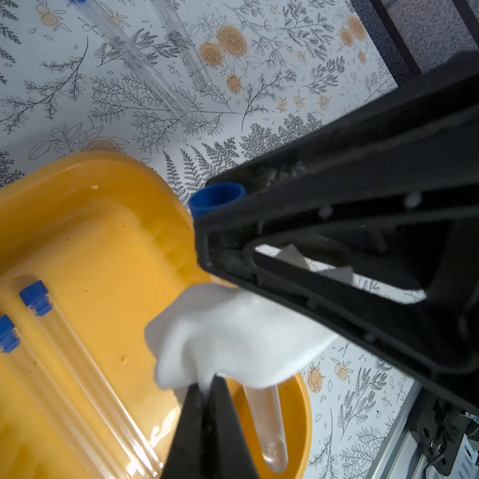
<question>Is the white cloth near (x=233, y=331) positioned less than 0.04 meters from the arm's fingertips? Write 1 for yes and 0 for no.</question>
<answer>1</answer>
